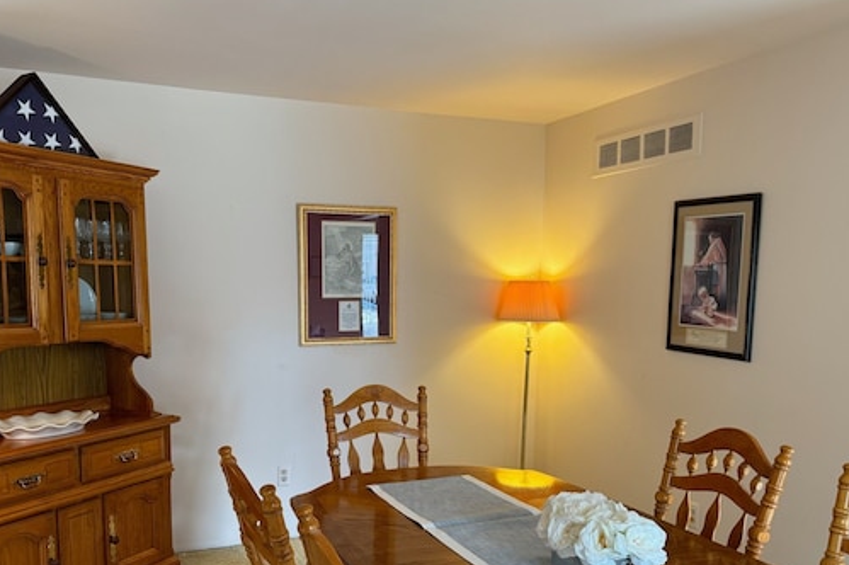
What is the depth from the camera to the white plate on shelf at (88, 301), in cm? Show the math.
Edges: (86, 280), (88, 320)
Physical size across the line of sight ≈ 16.8 cm
Apparent size = √((88 - 86)² + (320 - 280)²) = 40 px
Focal length ≈ 690 px
Depth = focal length · physical size / apparent size = 690 · 16.8 / 40 = 289.8 cm
